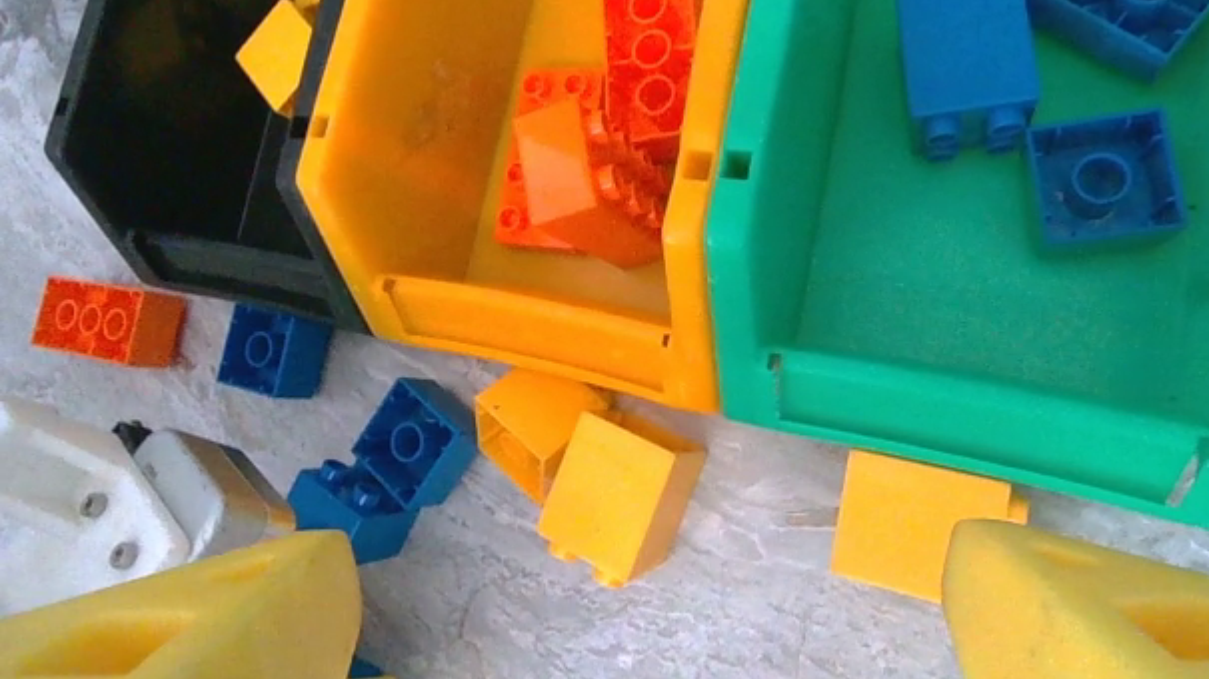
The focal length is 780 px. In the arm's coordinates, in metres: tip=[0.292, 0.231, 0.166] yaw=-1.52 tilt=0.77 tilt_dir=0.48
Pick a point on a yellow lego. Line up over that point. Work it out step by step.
Yellow lego: at (624, 486)
Where the gripper would land: (843, 502)
Gap right in the picture ≈ -0.055 m
Gap up in the picture ≈ 0.006 m
Picture right, in the arm's axes = (cos(yaw), sin(yaw)) = (cos(-1.52), sin(-1.52)) = (0.051, -0.999)
Picture up, in the arm's axes = (-sin(yaw), cos(yaw)) = (0.999, 0.051)
Move = gap right * picture right + gap up * picture up = -0.055 * (0.051, -0.999) + 0.006 * (0.999, 0.051) = (0.003, 0.055) m
Goal = tip + move = (0.292, 0.231) + (0.003, 0.055) = (0.295, 0.286) m
Length of the move = sqrt(0.003^2 + 0.055^2) = 0.055 m
Lined up to begin with (within 0.02 m)? 0.055 >= 0.02, so no
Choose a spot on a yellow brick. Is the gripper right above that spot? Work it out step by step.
Yellow brick: at (526, 416)
Where the gripper would land: (843, 502)
Gap right in the picture ≈ -0.089 m
Gap up in the picture ≈ 0.027 m
Picture right, in the arm's axes = (cos(yaw), sin(yaw)) = (cos(-1.52), sin(-1.52)) = (0.051, -0.999)
Picture up, in the arm's axes = (-sin(yaw), cos(yaw)) = (0.999, 0.051)
Move = gap right * picture right + gap up * picture up = -0.089 * (0.051, -0.999) + 0.027 * (0.999, 0.051) = (0.022, 0.090) m
Goal = tip + move = (0.292, 0.231) + (0.022, 0.090) = (0.314, 0.321) m
Length of the move = sqrt(0.022^2 + 0.090^2) = 0.093 m
Lined up (within 0.02 m)? 0.093 >= 0.02, so no
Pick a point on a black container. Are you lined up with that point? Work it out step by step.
Black container: at (166, 138)
Where the gripper would land: (843, 502)
Gap right in the picture ≈ -0.235 m
Gap up in the picture ≈ 0.136 m
Picture right, in the arm's axes = (cos(yaw), sin(yaw)) = (cos(-1.52), sin(-1.52)) = (0.051, -0.999)
Picture up, in the arm's axes = (-sin(yaw), cos(yaw)) = (0.999, 0.051)
Move = gap right * picture right + gap up * picture up = -0.235 * (0.051, -0.999) + 0.136 * (0.999, 0.051) = (0.124, 0.242) m
Goal = tip + move = (0.292, 0.231) + (0.124, 0.242) = (0.416, 0.473) m
Length of the move = sqrt(0.124^2 + 0.242^2) = 0.272 m
Lined up (within 0.02 m)? 0.272 >= 0.02, so no
